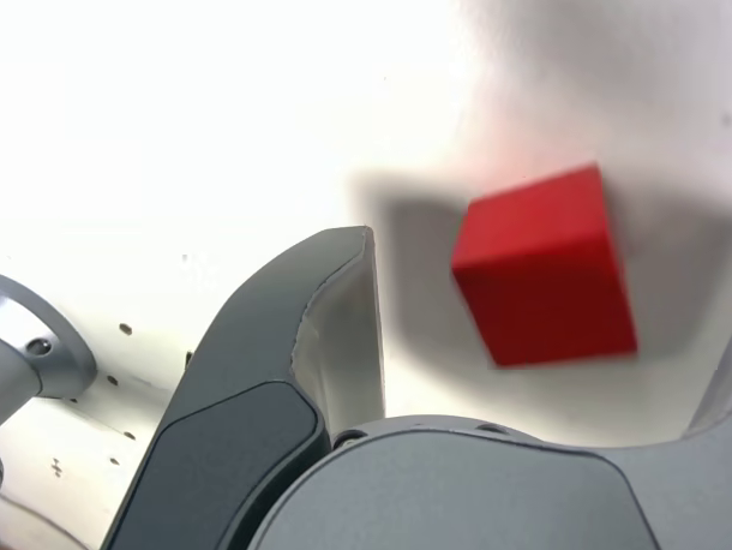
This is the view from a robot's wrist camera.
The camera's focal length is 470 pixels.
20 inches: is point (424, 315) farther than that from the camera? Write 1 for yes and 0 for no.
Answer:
0
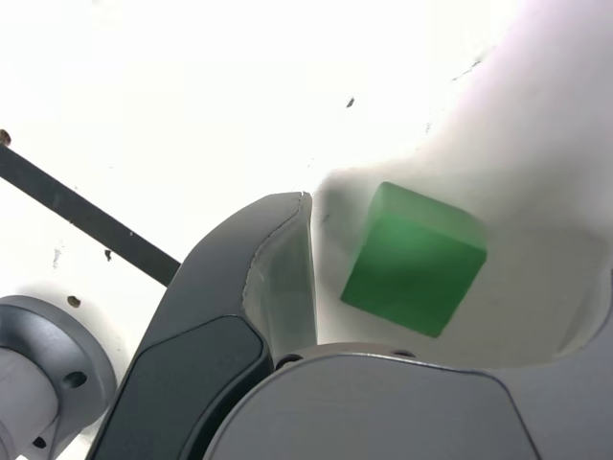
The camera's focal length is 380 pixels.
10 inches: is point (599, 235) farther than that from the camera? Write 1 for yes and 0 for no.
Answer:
0
